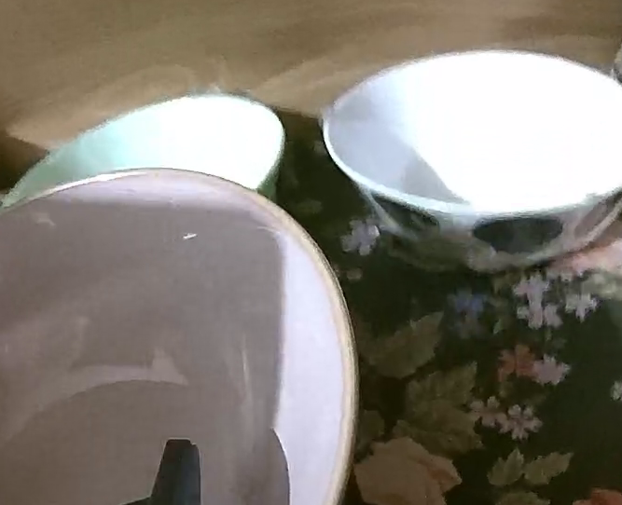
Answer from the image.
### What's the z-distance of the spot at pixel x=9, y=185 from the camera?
34.8 centimetres, roughly.

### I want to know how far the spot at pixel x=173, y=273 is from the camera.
Approximately 15.0 centimetres.

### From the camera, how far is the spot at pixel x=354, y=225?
Its depth is about 27.7 centimetres.

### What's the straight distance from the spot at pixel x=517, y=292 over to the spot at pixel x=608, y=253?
Just about 4.9 centimetres.

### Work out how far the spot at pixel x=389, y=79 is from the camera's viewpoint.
Roughly 28.4 centimetres from the viewpoint.

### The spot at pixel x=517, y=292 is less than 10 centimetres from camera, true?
nope

